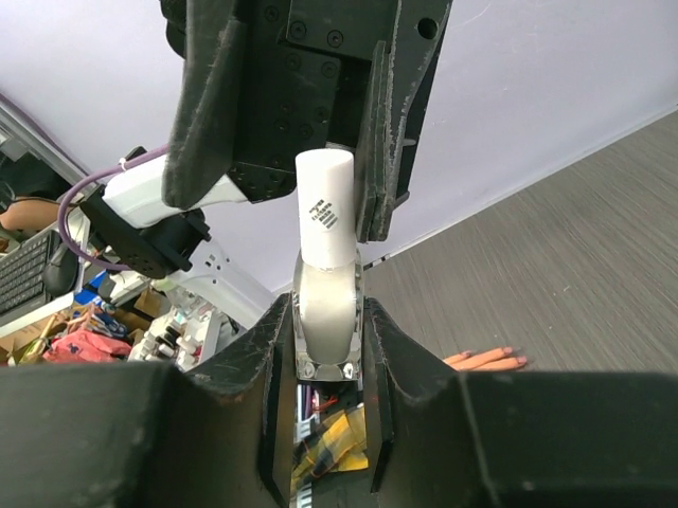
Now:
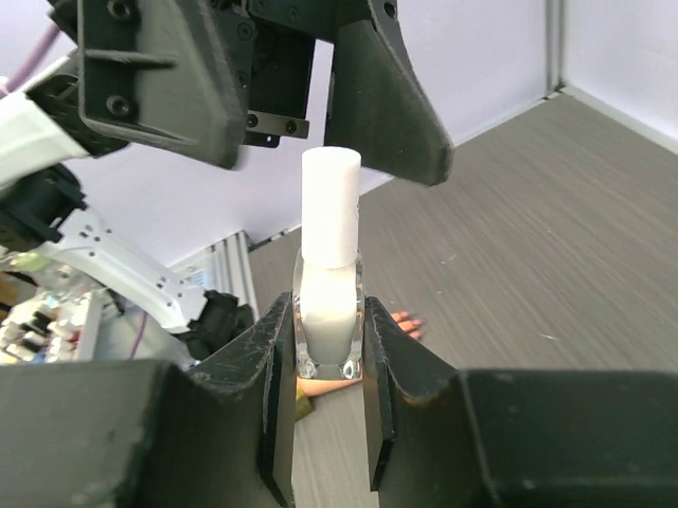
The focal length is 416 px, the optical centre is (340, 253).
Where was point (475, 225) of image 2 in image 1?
[594, 253]
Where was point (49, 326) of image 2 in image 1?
[177, 340]
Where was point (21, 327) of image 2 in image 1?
[157, 339]
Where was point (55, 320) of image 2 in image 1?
[182, 335]
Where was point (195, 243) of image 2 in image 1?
hidden
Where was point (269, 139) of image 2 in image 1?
moved
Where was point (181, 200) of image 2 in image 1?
[288, 228]
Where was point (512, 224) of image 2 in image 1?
[641, 252]
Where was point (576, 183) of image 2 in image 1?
out of view
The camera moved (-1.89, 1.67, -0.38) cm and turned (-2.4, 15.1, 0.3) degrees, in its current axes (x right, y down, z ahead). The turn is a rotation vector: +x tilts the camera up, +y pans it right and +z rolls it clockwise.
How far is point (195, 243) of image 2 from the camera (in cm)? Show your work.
In image 1: hidden, so can't triangulate
Depth ≈ 89.2 cm
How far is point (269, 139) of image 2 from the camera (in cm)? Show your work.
In image 1: it moved, so can't triangulate
Depth ≈ 19.8 cm
